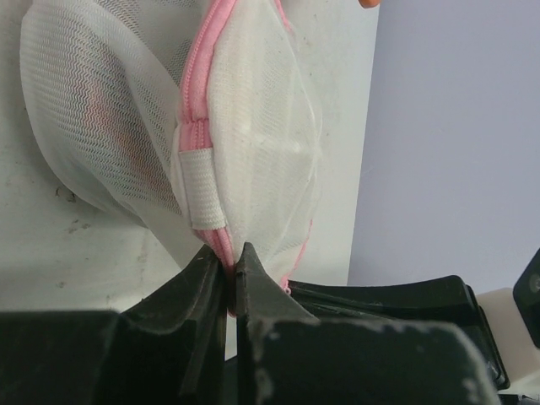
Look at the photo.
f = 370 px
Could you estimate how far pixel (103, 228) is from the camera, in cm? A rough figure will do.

The camera is 21 centimetres from pixel (103, 228).

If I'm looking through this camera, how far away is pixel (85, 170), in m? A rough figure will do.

It's 0.16 metres away.

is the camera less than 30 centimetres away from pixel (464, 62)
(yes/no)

No

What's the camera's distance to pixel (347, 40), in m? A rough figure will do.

Close to 0.60 metres.

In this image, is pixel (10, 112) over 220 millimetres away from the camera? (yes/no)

No

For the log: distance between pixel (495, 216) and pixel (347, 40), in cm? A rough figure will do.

Roughly 41 centimetres in a straight line.

